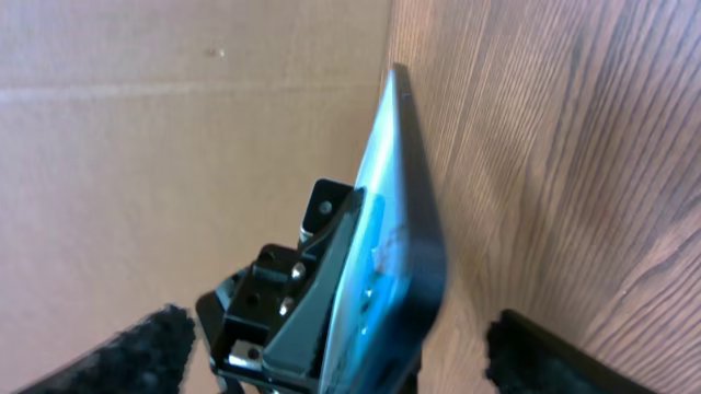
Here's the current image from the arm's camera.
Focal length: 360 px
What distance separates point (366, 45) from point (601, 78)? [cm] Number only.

29.6

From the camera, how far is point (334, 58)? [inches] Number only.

18.7

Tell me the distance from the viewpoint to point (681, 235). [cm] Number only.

25.2

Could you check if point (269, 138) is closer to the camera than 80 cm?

Yep.

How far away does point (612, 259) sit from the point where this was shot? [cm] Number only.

29.4

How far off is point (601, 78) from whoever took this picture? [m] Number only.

0.274

